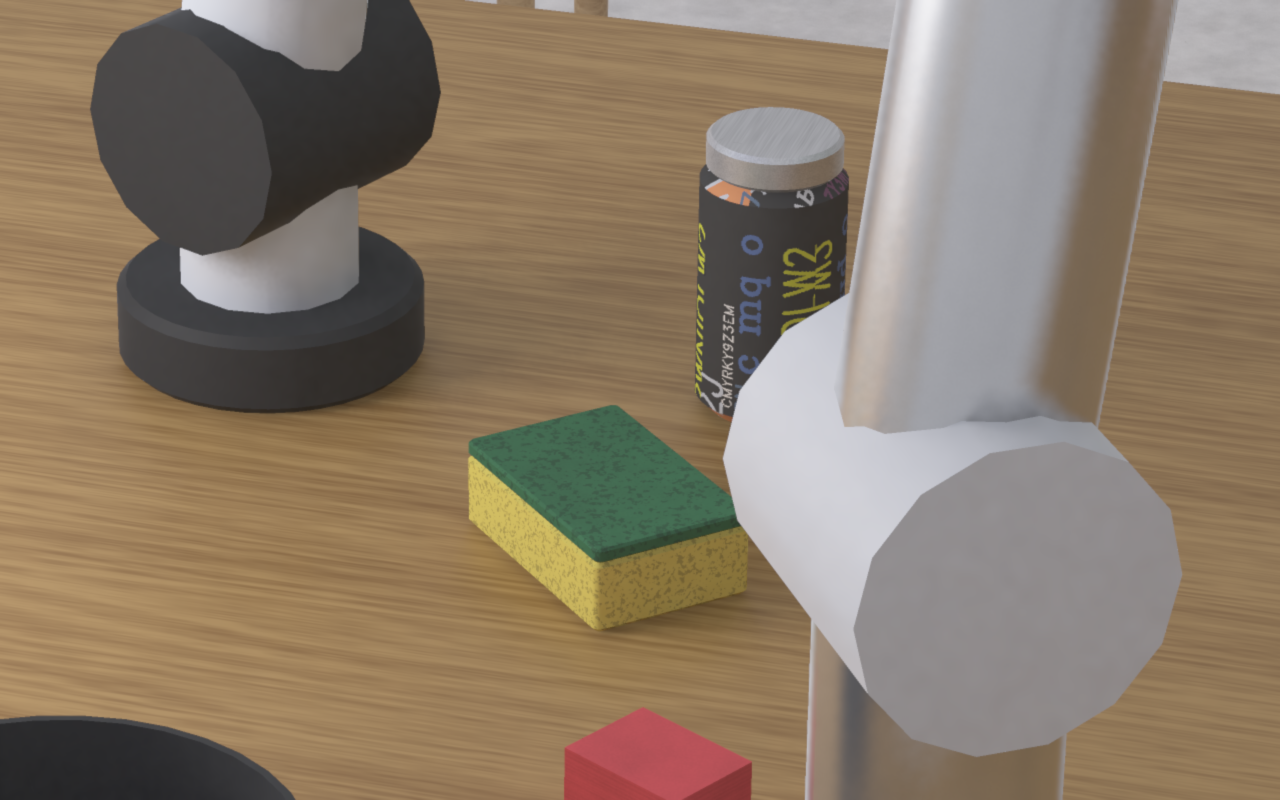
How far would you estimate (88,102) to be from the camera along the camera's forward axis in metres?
2.24

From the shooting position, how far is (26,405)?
195.0 cm

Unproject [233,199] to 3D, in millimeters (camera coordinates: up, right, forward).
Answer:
(81, -165, 1904)

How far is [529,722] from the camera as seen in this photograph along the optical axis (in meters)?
1.73

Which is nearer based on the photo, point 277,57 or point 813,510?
point 813,510

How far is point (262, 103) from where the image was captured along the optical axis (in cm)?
188.1

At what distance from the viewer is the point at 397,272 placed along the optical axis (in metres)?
1.99

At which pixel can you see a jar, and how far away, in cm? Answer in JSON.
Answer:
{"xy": [765, 240], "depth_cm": 189.6}

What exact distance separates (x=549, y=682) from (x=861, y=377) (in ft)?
1.19

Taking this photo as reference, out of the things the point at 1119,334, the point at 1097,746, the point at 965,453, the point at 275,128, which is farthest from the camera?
the point at 1119,334

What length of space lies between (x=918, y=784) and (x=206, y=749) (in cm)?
23.6

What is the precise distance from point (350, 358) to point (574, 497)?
0.17m

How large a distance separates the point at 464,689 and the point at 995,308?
0.42 meters

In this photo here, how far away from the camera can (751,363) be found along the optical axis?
1.92 meters

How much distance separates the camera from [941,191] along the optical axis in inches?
54.42

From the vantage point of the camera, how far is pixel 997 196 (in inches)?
54.17

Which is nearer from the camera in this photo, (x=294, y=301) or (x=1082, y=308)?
(x=1082, y=308)

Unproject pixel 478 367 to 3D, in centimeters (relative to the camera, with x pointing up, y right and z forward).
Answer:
(1.4, -6.8, 198.8)
